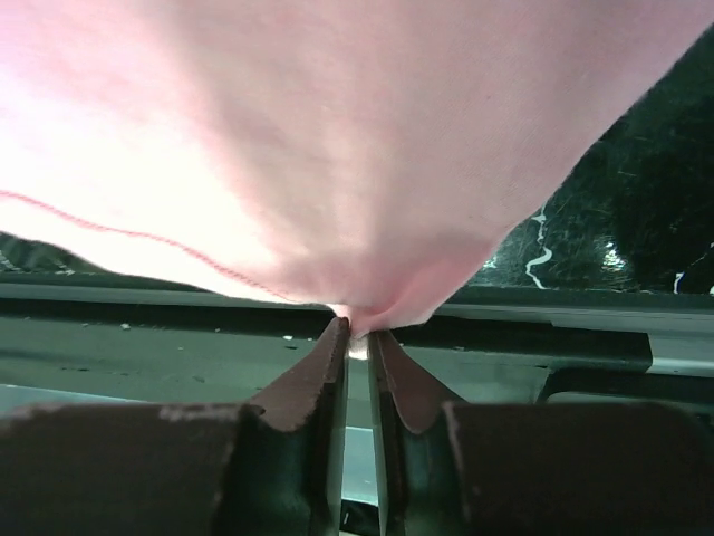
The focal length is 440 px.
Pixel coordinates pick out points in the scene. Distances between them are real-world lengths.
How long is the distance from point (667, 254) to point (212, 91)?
0.379 feet

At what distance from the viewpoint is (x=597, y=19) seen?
6.7 cm

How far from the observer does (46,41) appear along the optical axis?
0.283ft

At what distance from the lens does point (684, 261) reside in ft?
0.37

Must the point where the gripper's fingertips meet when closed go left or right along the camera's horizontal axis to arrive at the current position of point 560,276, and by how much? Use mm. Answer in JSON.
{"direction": "right", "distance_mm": 59}

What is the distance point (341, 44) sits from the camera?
0.253 feet

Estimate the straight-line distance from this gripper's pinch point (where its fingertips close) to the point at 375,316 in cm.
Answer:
0.9

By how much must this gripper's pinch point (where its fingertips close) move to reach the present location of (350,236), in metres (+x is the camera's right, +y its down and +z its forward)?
(-0.001, -0.029, -0.029)

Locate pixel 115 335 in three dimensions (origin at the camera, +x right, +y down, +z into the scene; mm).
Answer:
(-126, 32, 223)

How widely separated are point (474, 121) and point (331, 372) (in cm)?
6.2

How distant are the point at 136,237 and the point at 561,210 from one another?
0.410 ft

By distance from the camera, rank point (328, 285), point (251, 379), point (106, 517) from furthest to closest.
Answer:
point (251, 379), point (328, 285), point (106, 517)

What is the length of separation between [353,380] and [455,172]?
5.57 inches

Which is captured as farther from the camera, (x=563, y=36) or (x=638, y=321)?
(x=638, y=321)

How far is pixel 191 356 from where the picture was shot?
0.747 ft

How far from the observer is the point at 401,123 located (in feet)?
0.29

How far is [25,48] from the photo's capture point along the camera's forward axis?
0.09 metres

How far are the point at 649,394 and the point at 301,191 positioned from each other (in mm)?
147

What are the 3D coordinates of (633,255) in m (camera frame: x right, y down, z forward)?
(0.071, -0.005, 0.113)

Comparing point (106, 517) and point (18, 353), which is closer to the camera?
point (106, 517)

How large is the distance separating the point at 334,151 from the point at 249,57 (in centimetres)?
2.5

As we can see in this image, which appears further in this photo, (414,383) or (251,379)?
(251,379)

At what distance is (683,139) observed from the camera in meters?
0.08

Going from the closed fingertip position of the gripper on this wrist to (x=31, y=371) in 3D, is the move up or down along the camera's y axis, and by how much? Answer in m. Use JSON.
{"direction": "down", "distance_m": 0.051}

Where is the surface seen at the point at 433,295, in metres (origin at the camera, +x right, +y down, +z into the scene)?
(0.022, 0.007, 0.133)

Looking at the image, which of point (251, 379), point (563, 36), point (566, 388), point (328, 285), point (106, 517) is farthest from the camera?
point (251, 379)

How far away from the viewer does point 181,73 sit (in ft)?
0.29
